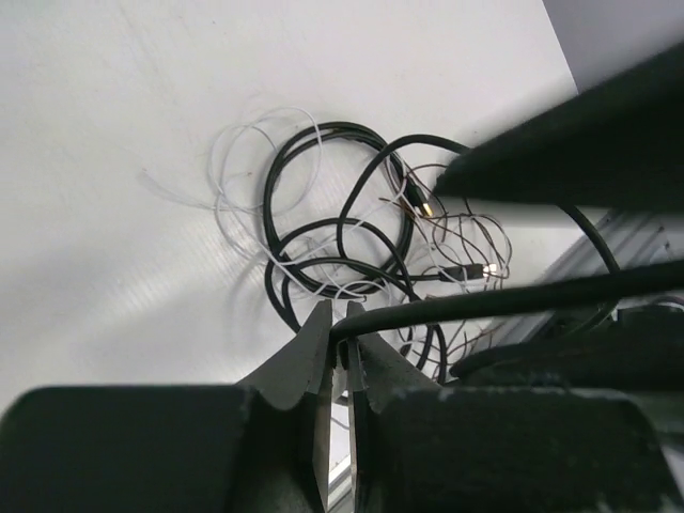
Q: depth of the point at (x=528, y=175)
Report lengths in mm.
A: Around 85 mm.
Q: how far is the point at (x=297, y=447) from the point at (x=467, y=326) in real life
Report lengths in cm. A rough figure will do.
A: Close to 40 cm.
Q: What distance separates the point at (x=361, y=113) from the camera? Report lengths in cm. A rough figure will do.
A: It's roughly 39 cm from the lens.
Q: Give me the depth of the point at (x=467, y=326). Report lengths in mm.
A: Estimated at 430 mm.
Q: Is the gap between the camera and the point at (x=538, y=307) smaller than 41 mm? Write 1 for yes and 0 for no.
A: 0
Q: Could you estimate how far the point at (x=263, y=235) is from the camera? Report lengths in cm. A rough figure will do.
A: Close to 33 cm.
